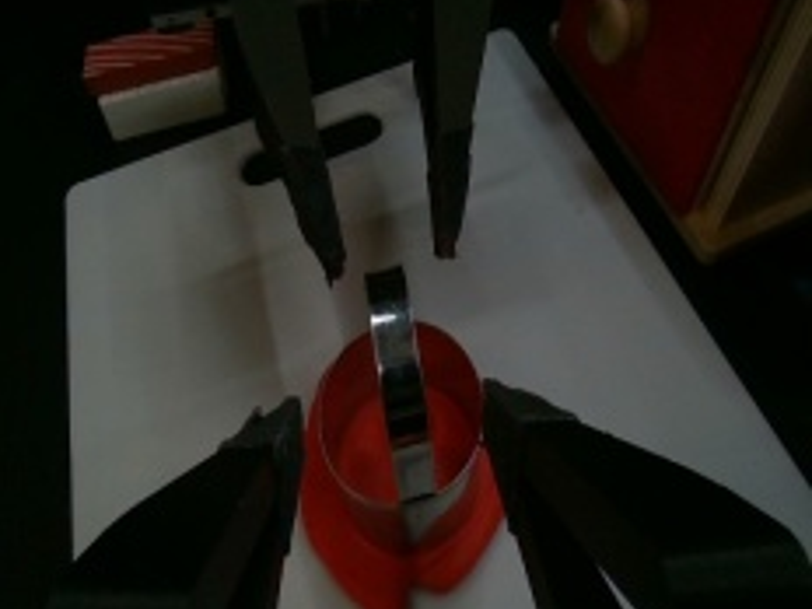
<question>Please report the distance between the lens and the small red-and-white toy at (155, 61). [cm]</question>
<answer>30 centimetres</answer>
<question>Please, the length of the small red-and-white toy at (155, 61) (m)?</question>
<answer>0.07 metres</answer>
